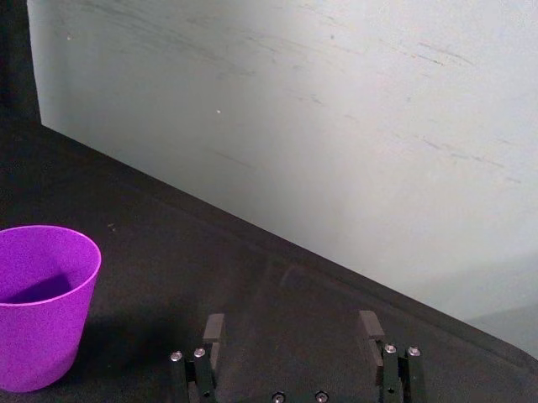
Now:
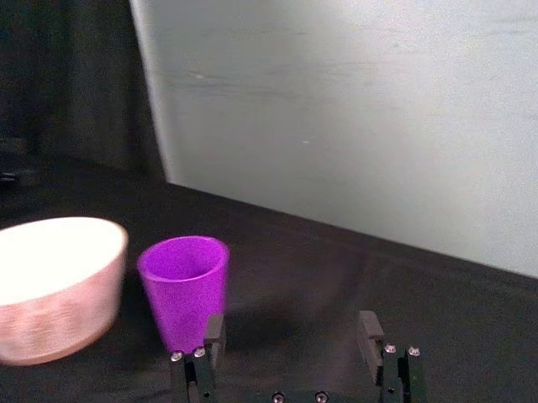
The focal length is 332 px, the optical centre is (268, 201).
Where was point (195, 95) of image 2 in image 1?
[93, 19]
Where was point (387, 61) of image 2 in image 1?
[320, 50]
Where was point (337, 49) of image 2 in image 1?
[272, 19]
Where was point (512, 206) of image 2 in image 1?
[395, 219]
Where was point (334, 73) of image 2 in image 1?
[263, 45]
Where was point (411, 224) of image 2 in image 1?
[306, 219]
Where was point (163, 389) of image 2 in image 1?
out of view
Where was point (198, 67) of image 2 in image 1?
out of view
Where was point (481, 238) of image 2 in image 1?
[364, 242]
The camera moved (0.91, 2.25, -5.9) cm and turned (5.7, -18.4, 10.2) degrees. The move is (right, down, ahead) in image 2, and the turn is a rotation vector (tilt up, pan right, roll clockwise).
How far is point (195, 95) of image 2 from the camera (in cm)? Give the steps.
Match in image 1: (93, 19)
Lens distortion: small
With the camera's turn undone = (93, 19) rotated by (-5.7, 18.4, -10.2) degrees = (195, 97)
Disparity in y = 97 - 95 = 2 px, too small to triangulate
Depth: about 91.2 cm
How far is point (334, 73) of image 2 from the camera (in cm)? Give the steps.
Match in image 1: (263, 45)
Lens distortion: small
With the camera's turn undone = (263, 45) rotated by (-5.7, 18.4, -10.2) degrees = (345, 73)
Disparity in x = 345 - 334 = 11 px
Pixels from centre = 345 - 268 = 77 px
Depth = (focal length * move right - pixels from centre * move ahead) / disparity = (332 * 0.91 - 77 * (-5.9)) / 11 = (302.12 - (-454.3)) / 11 = 756.42 / 11 = 68.8 cm
